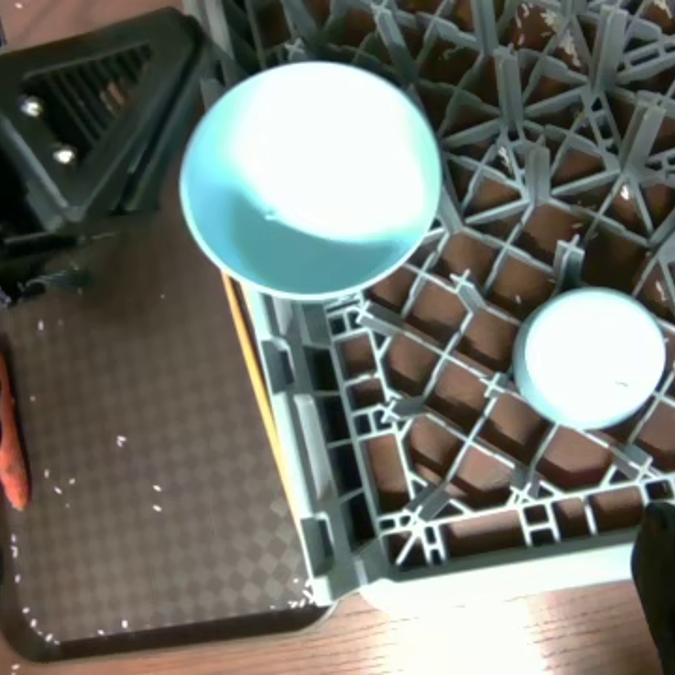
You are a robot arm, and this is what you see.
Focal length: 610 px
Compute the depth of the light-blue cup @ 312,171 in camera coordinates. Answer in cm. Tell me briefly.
The light-blue cup @ 312,171 sits 31.4 centimetres from the camera.
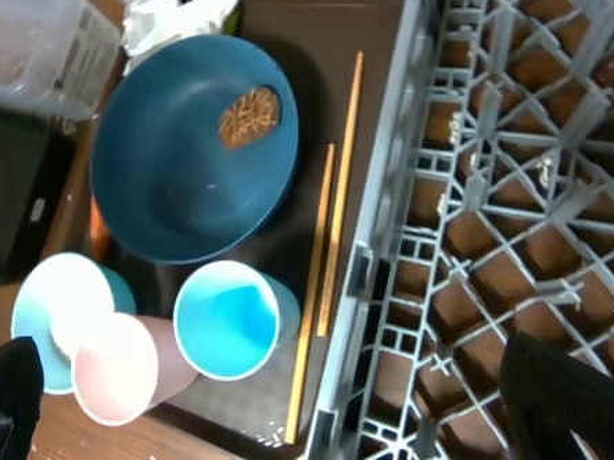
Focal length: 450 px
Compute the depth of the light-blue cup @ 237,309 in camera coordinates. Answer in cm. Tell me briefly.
The light-blue cup @ 237,309 sits 35.1 centimetres from the camera.
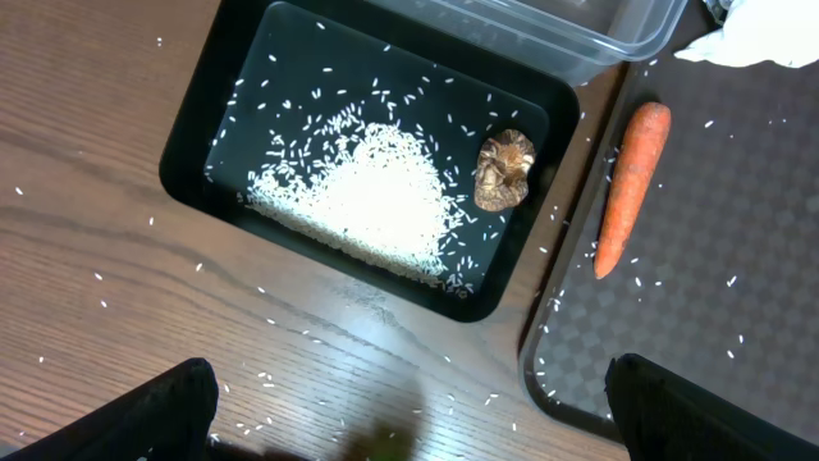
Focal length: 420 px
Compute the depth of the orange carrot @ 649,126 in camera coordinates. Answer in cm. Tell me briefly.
The orange carrot @ 649,126 sits 30.0 centimetres from the camera.
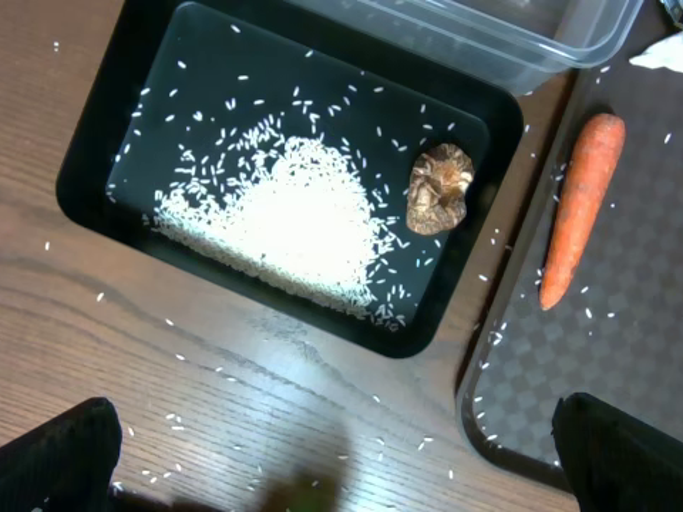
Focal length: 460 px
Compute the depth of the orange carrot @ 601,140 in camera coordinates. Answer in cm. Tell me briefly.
The orange carrot @ 601,140 sits 30.1 centimetres from the camera.
